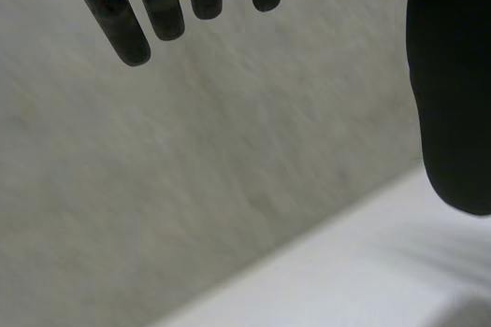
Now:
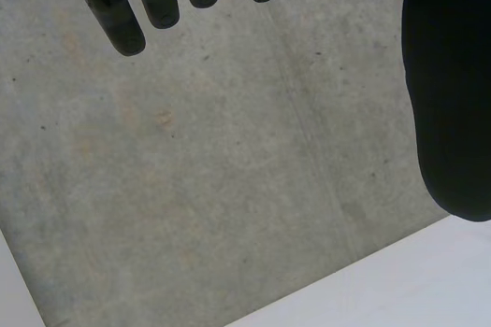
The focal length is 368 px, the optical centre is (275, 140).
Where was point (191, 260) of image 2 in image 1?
[72, 276]
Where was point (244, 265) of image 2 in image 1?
[140, 276]
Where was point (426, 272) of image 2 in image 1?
[336, 262]
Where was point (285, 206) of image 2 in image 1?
[185, 205]
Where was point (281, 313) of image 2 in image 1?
[184, 326]
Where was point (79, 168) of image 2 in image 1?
out of view
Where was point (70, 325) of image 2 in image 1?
out of view
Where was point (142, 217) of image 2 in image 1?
[5, 229]
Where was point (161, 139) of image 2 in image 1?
[27, 135]
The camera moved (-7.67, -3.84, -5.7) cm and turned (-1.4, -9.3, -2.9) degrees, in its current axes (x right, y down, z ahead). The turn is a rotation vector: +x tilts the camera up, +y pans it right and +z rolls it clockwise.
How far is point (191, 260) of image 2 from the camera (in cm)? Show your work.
Match in image 1: (72, 276)
Lens distortion: small
With the camera's turn undone = (72, 276) rotated by (1.4, 9.3, 2.9) degrees = (140, 248)
Parallax in x = 140 - 191 = -51 px
Pixels from centre = 140 - 275 = -135 px
Depth = (focal length * move right - pixels from centre * move ahead) / parallax = (368 * (-7.67) - (-135) * (-5.7)) / (-51) = (-2822.56 - 769.5) / (-51) = -3592.06 / (-51) = 70.4 cm
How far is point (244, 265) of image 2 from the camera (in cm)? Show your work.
Match in image 1: (140, 276)
Lens distortion: small
With the camera's turn undone = (140, 276) rotated by (1.4, 9.3, 2.9) degrees = (199, 255)
Parallax in x = 199 - 244 = -45 px
Pixels from centre = 199 - 275 = -76 px
Depth = (focal length * move right - pixels from centre * move ahead) / parallax = (368 * (-7.67) - (-76) * (-5.7)) / (-45) = (-2822.56 - 433.2) / (-45) = -3255.76 / (-45) = 72.4 cm
